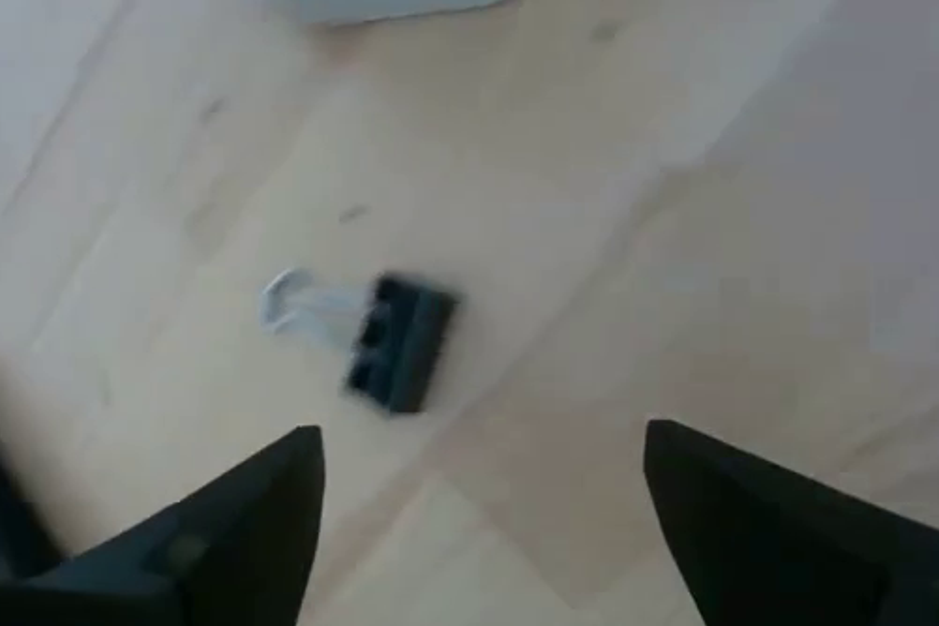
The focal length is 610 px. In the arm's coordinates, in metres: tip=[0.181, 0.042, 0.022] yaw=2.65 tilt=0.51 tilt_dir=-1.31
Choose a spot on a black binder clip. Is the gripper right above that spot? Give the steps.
Black binder clip: at (385, 323)
Going straight down, the gripper lands at: (516, 422)
Gap right in the picture ≈ -0.032 m
Gap up in the picture ≈ 0.023 m
Picture right, in the arm's axes = (cos(yaw), sin(yaw)) = (cos(2.65), sin(2.65)) = (-0.882, 0.472)
Picture up, in the arm's axes = (-sin(yaw), cos(yaw)) = (-0.472, -0.882)
Move = gap right × picture right + gap up × picture up = -0.032 × (-0.882, 0.472) + 0.023 × (-0.472, -0.882) = (0.017, -0.035) m
New position = tip + move = (0.181, 0.042) + (0.017, -0.035) = (0.198, 0.007) m
Distance to move = √(0.017² + (-0.035)²) = 0.039 m
Lined up (within 0.02 m)? 0.039 ≥ 0.02, so no
